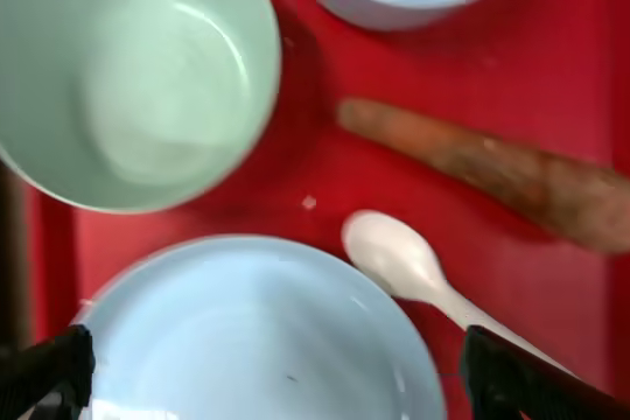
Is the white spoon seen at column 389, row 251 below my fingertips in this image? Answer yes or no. No.
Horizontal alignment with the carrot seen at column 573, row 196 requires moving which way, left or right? right
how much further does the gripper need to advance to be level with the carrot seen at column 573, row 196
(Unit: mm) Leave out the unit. 75
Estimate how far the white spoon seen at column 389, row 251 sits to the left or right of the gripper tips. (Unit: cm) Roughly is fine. 5 to the right
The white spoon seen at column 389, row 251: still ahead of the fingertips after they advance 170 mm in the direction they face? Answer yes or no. No.
